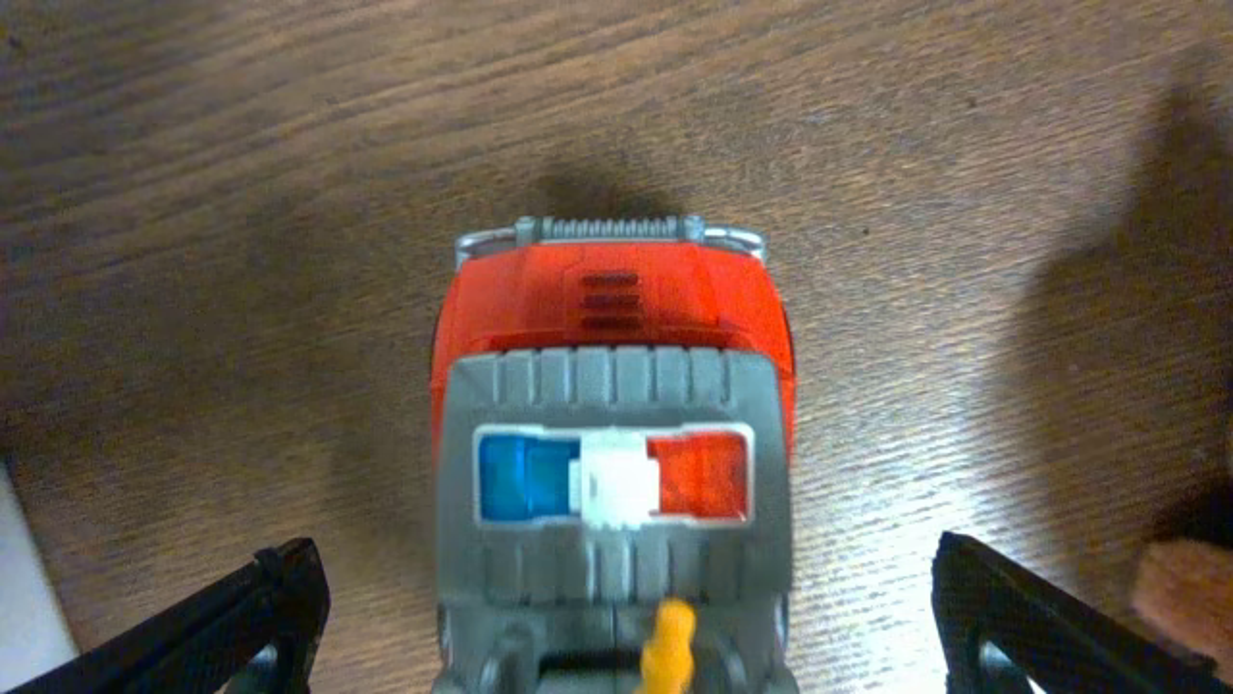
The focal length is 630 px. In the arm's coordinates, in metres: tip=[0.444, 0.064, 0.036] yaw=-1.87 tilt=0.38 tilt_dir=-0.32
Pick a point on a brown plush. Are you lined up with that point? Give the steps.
Brown plush: pixel (1183, 585)
Going straight down, the gripper lands at: (609, 574)
Offset right in the image ≈ 0.121 m
Offset up in the image ≈ -0.016 m
Image right, in the arm's axes = (cos(yaw), sin(yaw)) = (cos(-1.87), sin(-1.87)) = (-0.295, -0.956)
Image up, in the arm's axes = (-sin(yaw), cos(yaw)) = (0.956, -0.295)
Move = offset right × image right + offset up × image up = 0.121 × (-0.295, -0.956) + (-0.016) × (0.956, -0.295) = (-0.051, -0.111) m
New position = tip + move = (0.444, 0.064) + (-0.051, -0.111) = (0.393, -0.047) m
Length of the move = √((-0.051)² + (-0.111)²) = 0.122 m
Lined up (within 0.02 m)? 0.122 ≥ 0.02, so no
